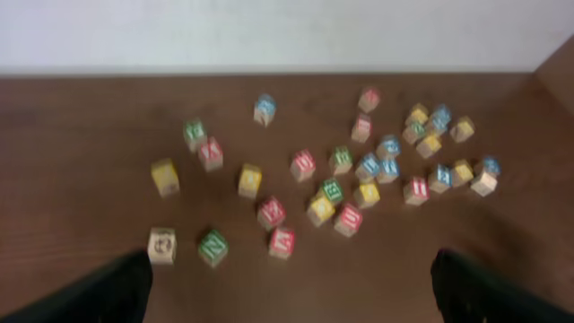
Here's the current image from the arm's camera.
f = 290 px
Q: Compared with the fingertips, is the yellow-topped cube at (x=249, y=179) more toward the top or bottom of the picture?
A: Top.
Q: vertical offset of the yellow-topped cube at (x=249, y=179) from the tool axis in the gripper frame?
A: 153 mm down.
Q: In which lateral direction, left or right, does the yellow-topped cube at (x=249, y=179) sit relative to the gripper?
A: Left.
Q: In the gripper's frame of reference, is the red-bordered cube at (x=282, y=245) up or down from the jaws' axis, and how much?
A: 215 mm down.
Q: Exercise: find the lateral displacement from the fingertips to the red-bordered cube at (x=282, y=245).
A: 10 mm to the left.
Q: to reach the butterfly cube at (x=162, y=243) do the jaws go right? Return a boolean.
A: False
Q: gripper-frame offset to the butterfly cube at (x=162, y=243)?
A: 165 mm to the left, then 190 mm down, then 221 mm forward.
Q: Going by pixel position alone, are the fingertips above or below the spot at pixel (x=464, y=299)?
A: Above.
